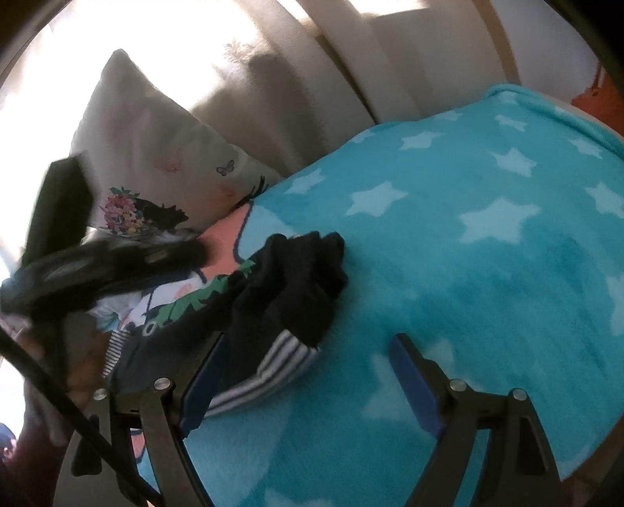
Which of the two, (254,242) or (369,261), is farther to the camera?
(254,242)

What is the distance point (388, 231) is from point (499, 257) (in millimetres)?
89

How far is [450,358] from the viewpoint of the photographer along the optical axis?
100 mm

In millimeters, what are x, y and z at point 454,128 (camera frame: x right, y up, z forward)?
(182, 176, 226)

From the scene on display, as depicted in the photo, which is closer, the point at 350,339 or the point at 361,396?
the point at 361,396

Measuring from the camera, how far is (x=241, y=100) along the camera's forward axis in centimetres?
28.6

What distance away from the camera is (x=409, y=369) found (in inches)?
3.37

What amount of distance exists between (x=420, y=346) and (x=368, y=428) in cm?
5.1

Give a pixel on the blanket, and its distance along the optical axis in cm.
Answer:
[488,273], 11.3 cm

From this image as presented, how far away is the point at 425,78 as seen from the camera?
0.254m

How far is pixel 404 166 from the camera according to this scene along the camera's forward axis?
22.3cm

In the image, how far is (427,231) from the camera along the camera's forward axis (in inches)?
6.23

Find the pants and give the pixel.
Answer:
(289, 285)

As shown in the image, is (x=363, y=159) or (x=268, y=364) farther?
(x=363, y=159)

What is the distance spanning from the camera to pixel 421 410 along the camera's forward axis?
0.225ft

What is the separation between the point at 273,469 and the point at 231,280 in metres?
0.155

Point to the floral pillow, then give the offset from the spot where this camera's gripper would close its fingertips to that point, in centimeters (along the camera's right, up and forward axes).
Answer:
(156, 176), offset (-21.9, 16.6, 14.2)

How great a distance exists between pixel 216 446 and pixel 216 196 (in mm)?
334

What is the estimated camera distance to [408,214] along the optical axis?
180 millimetres

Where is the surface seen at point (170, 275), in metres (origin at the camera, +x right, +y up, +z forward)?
(-0.086, -0.005, 0.130)
